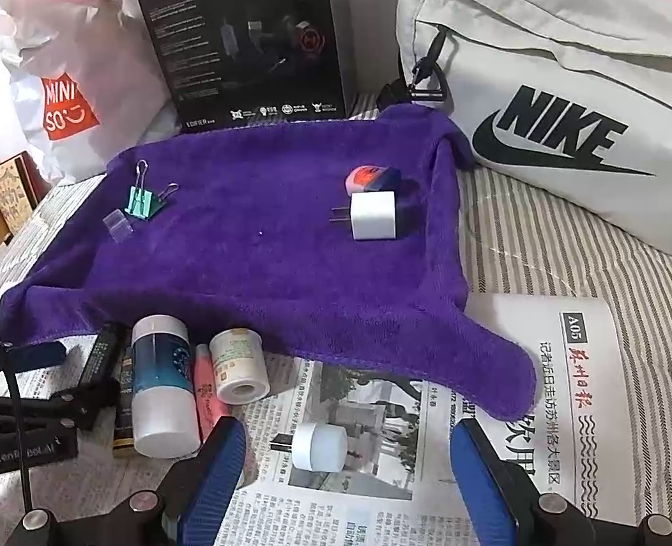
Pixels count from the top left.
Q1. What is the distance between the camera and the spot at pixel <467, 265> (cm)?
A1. 24.7 centimetres.

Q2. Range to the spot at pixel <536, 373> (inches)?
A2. 7.2 inches.

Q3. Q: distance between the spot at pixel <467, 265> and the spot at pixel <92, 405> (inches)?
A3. 9.9 inches.

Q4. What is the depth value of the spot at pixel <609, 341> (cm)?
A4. 18.0 centimetres.

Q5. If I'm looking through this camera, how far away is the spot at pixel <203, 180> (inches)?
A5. 14.2 inches.

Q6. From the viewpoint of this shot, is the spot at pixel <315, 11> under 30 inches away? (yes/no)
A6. Yes.

